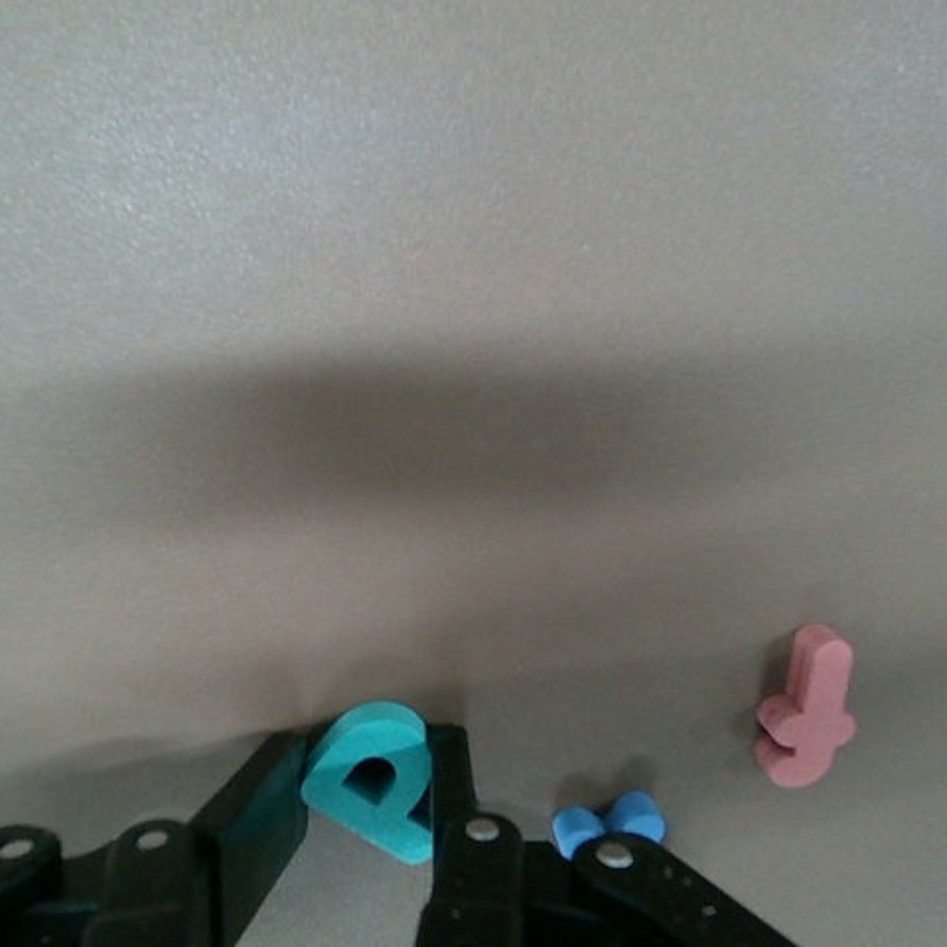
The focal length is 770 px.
Operator: Guess the length of the pink letter seen at (805, 707). A rough figure will do. Write numbers in words.
Robot: Three centimetres
Operator: Find the depth of the pink letter seen at (805, 707). A rough figure will do. Write numbers in words.
Robot: Sixteen centimetres
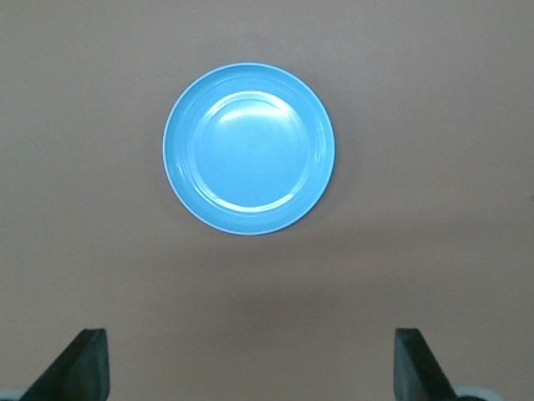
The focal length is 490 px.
Operator: Find the depth of the blue plate seen at (250, 148). A rough figure will do. Write numbers in words.
Robot: Fifty-eight centimetres
